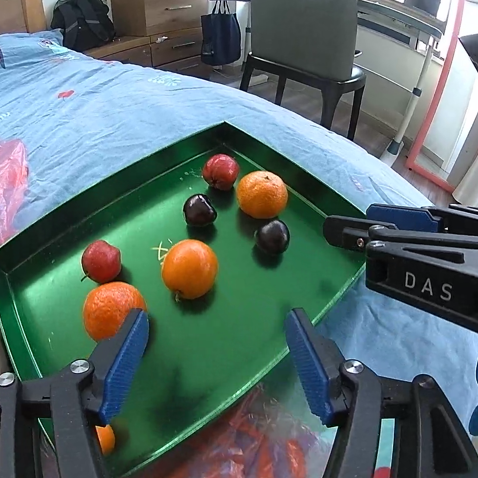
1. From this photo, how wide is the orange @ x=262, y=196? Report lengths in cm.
4.5 cm
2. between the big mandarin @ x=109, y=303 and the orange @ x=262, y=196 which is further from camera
the orange
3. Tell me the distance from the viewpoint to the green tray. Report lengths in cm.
17.9 cm
